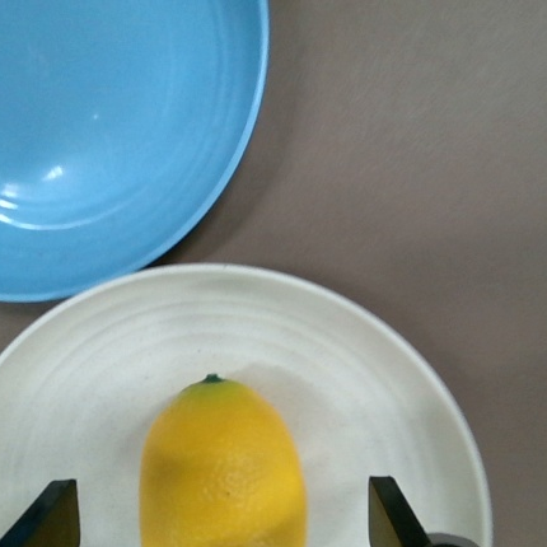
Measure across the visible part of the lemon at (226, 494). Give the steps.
Actual span ≈ 6.1 cm
Edges: (139, 494), (305, 494)
Span in the image = 305 - 139 = 166 px
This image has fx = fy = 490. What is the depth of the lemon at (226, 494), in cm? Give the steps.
Distance from the camera = focal length · actual span / span in the image = 490 · 6.1 / 166 = 18.0 cm
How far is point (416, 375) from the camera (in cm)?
18.5
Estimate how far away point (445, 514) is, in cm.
19.5
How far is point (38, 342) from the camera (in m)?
0.19
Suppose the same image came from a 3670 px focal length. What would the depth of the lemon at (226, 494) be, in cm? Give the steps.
Distance from the camera = focal length · actual span / span in the image = 3670 · 6.1 / 166 = 134.9 cm
